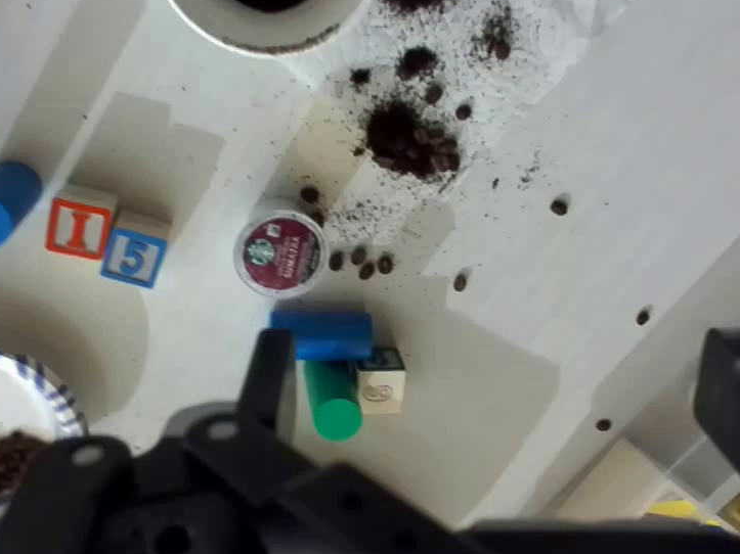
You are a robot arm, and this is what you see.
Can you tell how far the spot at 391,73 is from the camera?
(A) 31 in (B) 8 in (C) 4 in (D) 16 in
D
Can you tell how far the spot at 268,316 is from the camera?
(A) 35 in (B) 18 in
B
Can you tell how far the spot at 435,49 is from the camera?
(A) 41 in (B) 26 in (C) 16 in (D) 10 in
C
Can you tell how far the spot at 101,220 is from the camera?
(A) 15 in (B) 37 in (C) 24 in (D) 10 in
A
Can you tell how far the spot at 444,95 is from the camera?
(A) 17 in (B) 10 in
A
